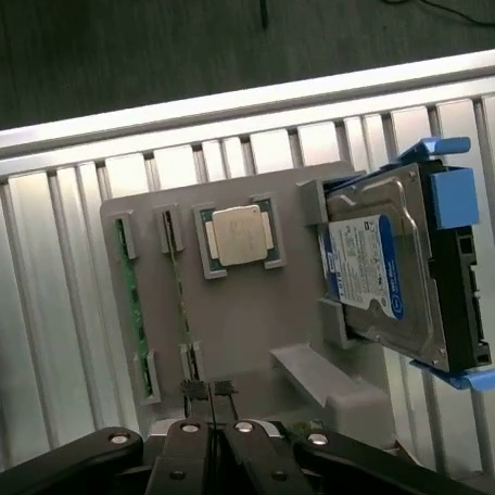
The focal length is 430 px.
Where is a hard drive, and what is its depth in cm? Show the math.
Position in the image: (397, 235)
Opposite edges: (394, 168), (410, 356)
Span in the image = √((410 - 394)² + (356 - 168)²) = 189 px
Physical span ≈ 10.1 cm
Distance = focal length × physical span / span in the image = 430 × 10.1 / 189 = 23.0 cm
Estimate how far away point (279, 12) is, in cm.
120.6
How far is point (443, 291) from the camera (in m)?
0.199
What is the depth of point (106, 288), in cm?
34.8
